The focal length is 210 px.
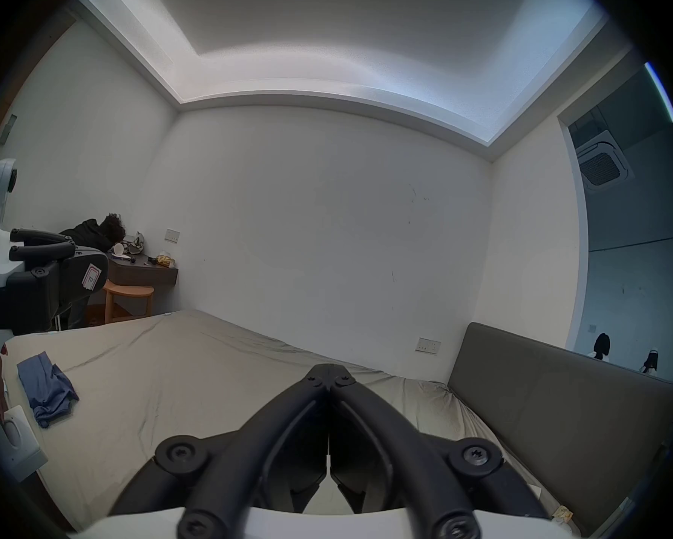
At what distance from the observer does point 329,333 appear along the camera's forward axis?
1.386 meters

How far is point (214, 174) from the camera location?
4.862ft

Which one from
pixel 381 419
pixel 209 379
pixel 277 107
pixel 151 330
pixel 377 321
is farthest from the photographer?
pixel 277 107

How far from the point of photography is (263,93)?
1371 mm

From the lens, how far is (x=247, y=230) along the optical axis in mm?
1443

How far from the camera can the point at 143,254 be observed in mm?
1434

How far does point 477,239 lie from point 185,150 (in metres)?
2.681

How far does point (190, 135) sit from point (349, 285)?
210.7cm

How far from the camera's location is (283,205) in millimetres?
1444

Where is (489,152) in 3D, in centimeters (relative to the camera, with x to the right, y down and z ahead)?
(129.0, -99.0, 133.1)

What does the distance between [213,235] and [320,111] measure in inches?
52.46

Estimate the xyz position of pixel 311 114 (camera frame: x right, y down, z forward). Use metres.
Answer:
(-0.196, -1.293, 1.488)

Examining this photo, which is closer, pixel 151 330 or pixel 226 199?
pixel 151 330

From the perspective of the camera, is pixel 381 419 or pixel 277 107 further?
pixel 277 107

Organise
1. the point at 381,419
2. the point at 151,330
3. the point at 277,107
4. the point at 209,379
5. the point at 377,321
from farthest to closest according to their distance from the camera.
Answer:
the point at 277,107
the point at 377,321
the point at 151,330
the point at 209,379
the point at 381,419

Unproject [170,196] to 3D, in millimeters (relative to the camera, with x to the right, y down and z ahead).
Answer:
(-1507, -678, 1494)

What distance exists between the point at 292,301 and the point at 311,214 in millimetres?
604

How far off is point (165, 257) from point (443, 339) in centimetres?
222.0

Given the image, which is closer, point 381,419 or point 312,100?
point 381,419

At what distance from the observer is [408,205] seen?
4.671 feet

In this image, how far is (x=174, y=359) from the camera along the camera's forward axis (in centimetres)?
70.1

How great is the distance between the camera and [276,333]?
1397 mm

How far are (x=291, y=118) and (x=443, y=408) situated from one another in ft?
7.654
